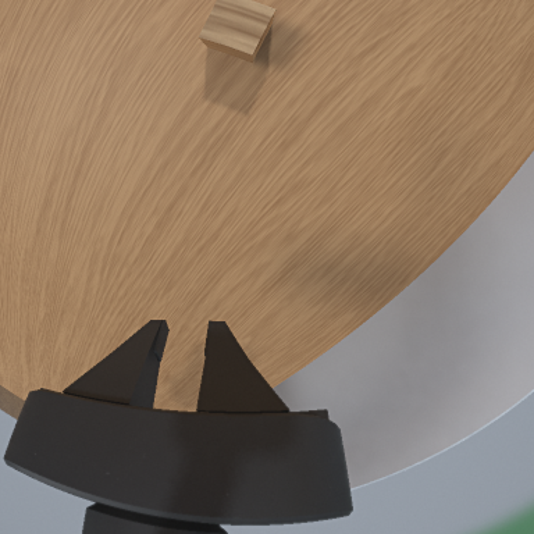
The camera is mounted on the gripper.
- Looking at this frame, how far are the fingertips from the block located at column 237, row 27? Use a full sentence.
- The block located at column 237, row 27 is located 16.7cm from the end effector's fingertips.
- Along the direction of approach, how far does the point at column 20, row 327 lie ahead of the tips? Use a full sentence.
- Ignoring sideways offset, the point at column 20, row 327 is ahead of the fingertips along the tool axis by 10.5cm.
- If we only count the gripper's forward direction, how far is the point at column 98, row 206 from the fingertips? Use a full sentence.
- To be level with the point at column 98, row 206, the gripper must still advance 11.3cm.
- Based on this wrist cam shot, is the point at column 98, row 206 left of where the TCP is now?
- Yes.
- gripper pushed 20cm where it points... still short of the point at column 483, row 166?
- No.
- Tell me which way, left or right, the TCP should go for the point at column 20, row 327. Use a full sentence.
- To reach the point at column 20, row 327, the hand has to go left.
